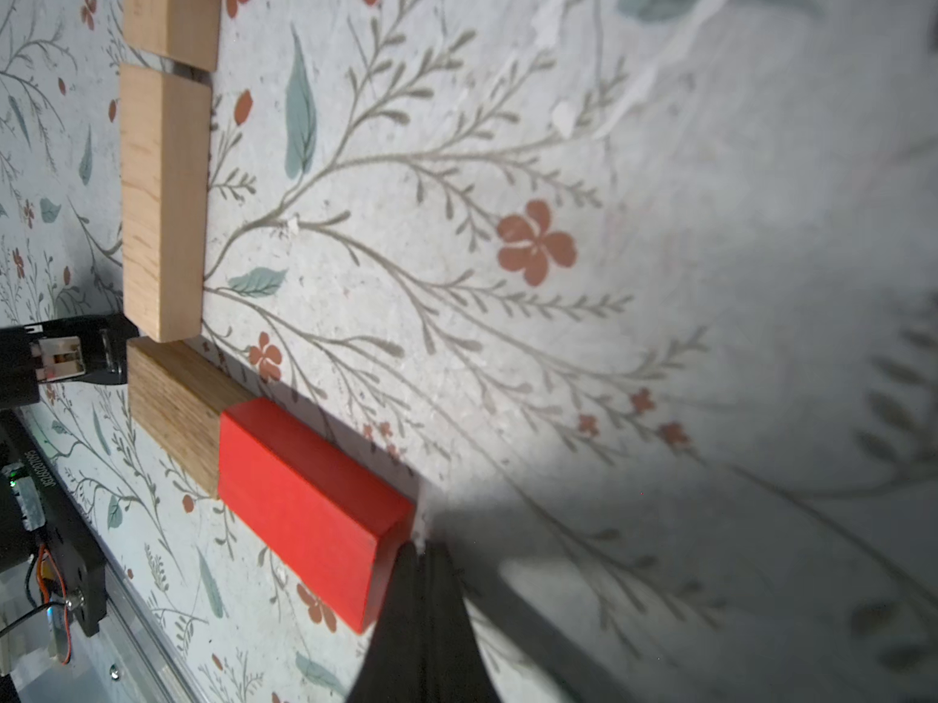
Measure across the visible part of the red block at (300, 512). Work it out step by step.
True size ≈ 3.0 cm
Edge pixels: (271, 549), (347, 456)
Size in the image = √((347 - 271)² + (549 - 456)²) = 120 px
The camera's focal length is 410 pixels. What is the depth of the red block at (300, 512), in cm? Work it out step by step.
Distance = focal length · true size / size in the image = 410 · 3.0 / 120 = 10.2 cm
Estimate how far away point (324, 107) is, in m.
0.098
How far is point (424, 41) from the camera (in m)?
0.082
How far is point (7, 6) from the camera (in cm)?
20.0
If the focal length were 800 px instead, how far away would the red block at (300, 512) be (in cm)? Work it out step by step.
Distance = focal length · true size / size in the image = 800 · 3.0 / 120 = 20.0 cm
